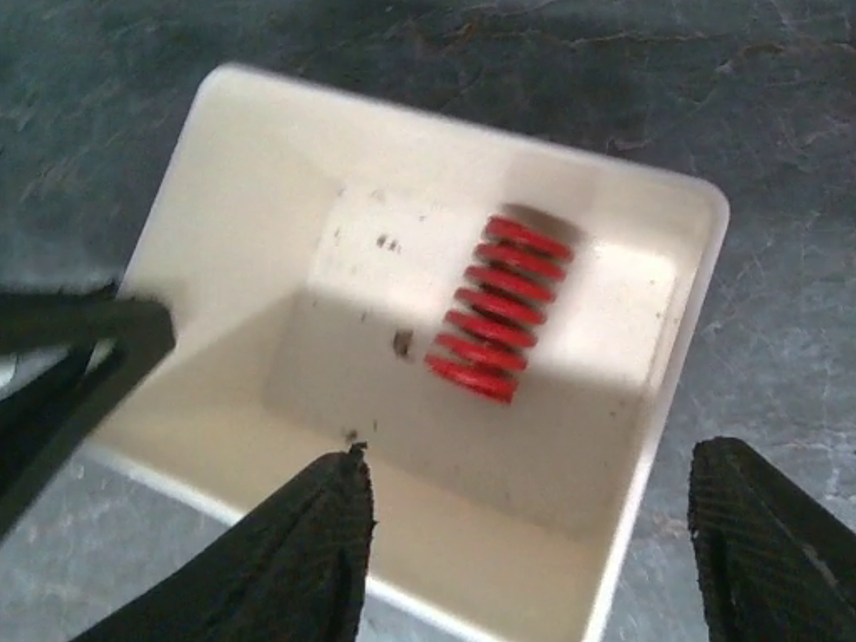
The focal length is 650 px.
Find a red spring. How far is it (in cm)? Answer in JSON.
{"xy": [521, 265], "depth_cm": 20.3}
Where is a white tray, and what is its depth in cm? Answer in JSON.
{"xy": [317, 220], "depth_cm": 23.2}
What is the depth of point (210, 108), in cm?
18.2
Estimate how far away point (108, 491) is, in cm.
24.1
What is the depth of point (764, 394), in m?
0.209
